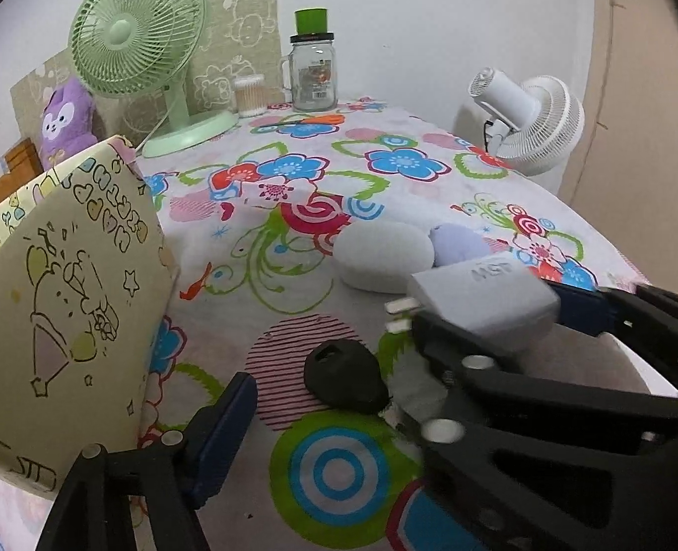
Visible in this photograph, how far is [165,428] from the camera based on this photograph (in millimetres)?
108

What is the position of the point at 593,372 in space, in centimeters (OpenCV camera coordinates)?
(13.1, 4.7, 11.0)

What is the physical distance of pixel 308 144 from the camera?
0.334m

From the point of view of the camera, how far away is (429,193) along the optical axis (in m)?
0.237

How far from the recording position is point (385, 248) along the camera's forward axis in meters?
0.160

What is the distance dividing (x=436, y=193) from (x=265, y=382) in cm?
19.5

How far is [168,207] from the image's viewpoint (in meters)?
0.248

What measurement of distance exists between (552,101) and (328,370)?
747 millimetres

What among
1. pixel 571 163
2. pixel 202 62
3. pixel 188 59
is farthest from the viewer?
pixel 571 163

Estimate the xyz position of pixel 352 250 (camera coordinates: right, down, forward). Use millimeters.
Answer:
(7, -13, 160)

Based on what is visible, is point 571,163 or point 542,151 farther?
point 571,163

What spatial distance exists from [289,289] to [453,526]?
5.48 inches

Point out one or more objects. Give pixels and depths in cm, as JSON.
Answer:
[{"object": "black key fob", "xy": [344, 381], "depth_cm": 11.9}]

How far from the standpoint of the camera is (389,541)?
0.075 m

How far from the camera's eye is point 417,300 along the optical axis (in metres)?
0.125

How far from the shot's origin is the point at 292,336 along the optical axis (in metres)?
0.143

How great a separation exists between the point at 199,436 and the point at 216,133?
46.0 cm

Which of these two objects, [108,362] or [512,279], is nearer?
[108,362]
